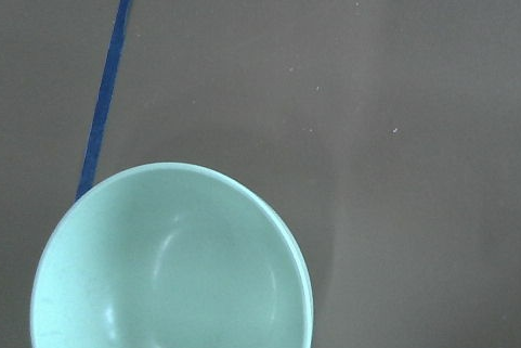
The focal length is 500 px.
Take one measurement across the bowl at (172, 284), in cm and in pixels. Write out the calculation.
Actual size ~ 13.0 cm
Edge pixels: (36, 276), (308, 276)
Size in the image = 308 - 36 = 272 px
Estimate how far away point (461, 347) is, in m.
0.24
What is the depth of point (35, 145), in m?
0.31
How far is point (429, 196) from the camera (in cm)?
25.5
